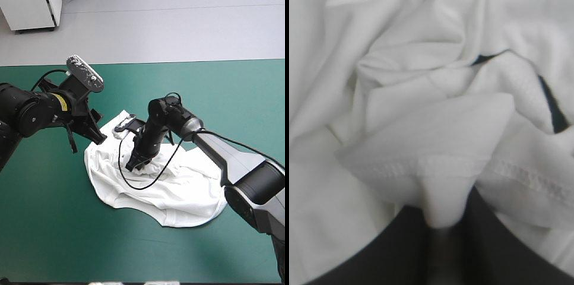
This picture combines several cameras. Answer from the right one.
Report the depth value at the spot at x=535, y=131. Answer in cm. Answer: That's 12 cm.
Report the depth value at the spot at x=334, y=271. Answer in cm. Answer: That's 7 cm.
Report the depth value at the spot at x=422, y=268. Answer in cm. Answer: That's 9 cm.
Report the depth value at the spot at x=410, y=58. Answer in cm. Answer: That's 13 cm.
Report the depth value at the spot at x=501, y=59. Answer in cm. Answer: That's 13 cm.
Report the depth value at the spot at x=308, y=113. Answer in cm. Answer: That's 15 cm.
